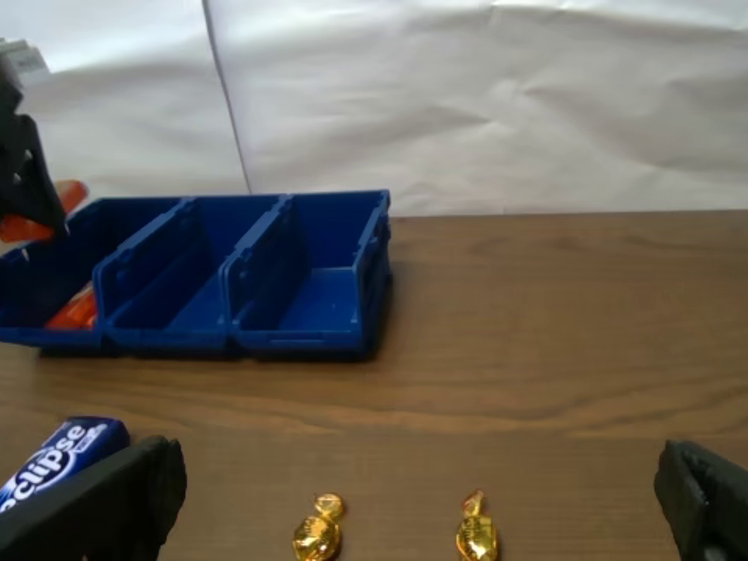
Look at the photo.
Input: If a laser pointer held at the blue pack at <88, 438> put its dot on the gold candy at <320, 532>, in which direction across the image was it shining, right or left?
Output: Right.
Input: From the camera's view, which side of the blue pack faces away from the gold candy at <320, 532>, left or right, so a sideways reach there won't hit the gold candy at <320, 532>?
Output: Left.
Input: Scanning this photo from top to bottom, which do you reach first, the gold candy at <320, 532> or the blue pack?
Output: The blue pack.
